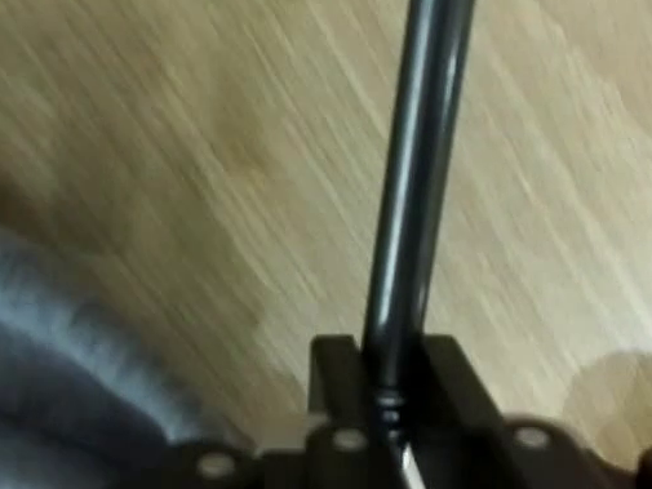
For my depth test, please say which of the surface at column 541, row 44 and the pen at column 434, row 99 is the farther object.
surface at column 541, row 44
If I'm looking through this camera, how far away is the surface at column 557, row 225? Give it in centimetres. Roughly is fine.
23
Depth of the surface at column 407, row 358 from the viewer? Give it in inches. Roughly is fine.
7
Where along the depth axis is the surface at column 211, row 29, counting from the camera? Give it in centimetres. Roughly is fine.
20
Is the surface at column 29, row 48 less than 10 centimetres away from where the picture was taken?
No.
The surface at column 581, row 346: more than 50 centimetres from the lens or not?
No.
